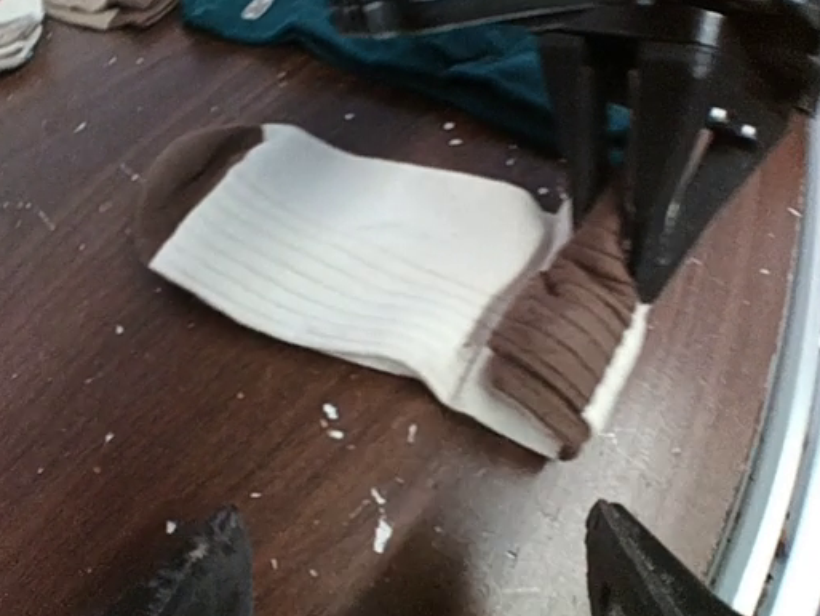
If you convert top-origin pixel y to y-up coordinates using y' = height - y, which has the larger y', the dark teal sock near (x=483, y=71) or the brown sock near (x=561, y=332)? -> the dark teal sock
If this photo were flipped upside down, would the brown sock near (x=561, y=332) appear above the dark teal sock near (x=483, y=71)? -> yes
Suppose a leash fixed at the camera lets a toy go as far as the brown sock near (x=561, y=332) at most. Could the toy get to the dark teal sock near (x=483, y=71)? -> no
